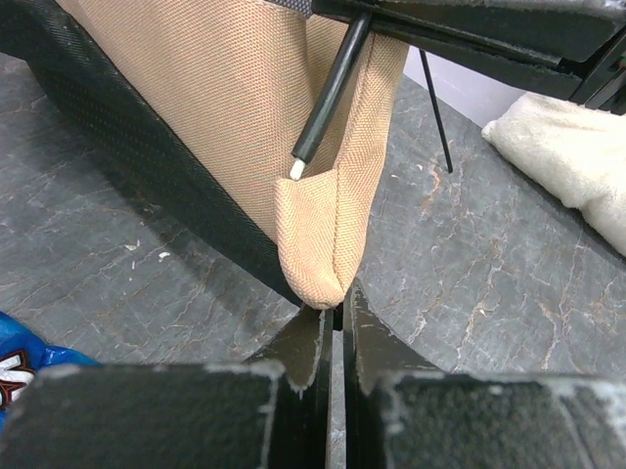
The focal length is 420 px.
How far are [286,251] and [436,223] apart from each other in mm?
361

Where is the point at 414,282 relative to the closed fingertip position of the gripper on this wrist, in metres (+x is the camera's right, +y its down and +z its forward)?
(0.082, 0.025, 0.230)

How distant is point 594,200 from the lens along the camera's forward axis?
0.469m

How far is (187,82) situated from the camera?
0.477 feet

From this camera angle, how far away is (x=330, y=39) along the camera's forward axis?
0.438 feet

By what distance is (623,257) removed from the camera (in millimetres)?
482

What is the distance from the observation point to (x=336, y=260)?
0.397ft

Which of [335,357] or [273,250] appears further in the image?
[273,250]

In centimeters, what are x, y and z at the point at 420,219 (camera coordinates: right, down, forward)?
(11.4, -1.6, 44.2)

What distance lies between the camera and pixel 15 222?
1.087 ft

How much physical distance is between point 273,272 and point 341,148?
0.055 meters

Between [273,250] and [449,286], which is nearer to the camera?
[273,250]

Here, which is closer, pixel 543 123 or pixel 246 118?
pixel 246 118

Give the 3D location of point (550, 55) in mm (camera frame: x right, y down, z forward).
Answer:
(57, -43, 96)

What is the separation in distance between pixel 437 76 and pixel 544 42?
641 millimetres

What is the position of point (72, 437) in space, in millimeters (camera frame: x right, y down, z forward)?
(-17, 15, 31)

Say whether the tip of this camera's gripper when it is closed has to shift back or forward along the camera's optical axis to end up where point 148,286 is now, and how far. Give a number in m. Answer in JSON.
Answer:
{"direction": "forward", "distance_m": 0.170}

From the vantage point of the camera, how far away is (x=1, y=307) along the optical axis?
0.287 metres

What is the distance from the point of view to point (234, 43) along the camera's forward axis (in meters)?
0.127

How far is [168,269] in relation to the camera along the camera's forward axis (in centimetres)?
33.3

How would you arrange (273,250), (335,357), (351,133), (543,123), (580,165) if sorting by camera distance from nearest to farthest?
(335,357) < (351,133) < (273,250) < (580,165) < (543,123)

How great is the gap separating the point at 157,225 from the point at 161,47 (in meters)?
0.234

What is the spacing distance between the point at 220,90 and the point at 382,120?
0.173 ft

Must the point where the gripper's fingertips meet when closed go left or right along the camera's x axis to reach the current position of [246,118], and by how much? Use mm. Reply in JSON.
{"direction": "left", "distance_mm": 31}

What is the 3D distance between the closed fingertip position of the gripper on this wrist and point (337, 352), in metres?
0.066

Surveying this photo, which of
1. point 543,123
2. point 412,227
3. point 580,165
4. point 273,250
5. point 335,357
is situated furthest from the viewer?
point 543,123

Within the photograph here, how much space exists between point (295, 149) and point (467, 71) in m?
0.617
